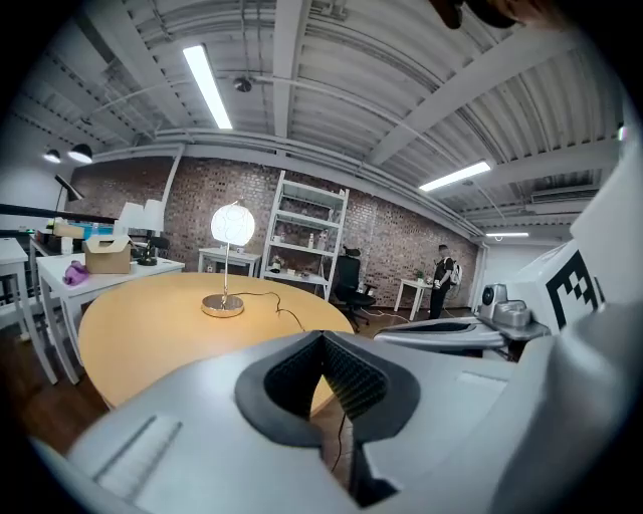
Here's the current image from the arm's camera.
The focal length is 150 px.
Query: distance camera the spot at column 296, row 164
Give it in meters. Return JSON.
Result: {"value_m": 2.52}
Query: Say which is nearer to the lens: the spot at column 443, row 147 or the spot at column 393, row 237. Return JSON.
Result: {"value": "spot at column 443, row 147"}
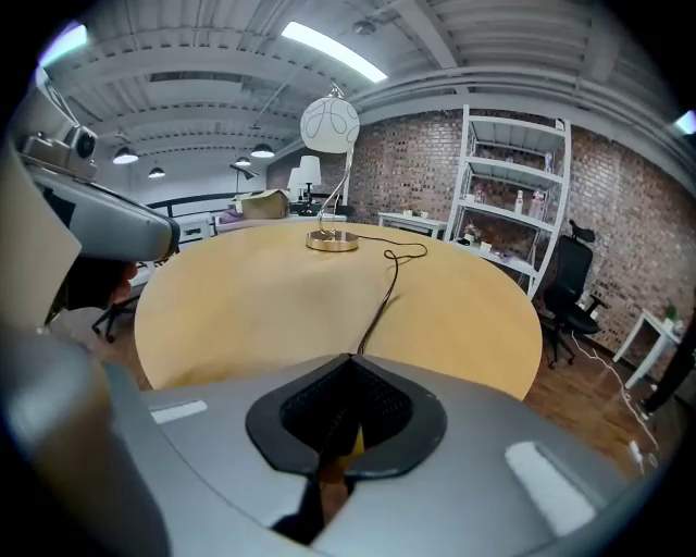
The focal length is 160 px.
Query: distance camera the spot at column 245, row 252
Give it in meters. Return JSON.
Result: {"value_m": 0.37}
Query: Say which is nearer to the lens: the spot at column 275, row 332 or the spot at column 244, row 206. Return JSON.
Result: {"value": "spot at column 275, row 332"}
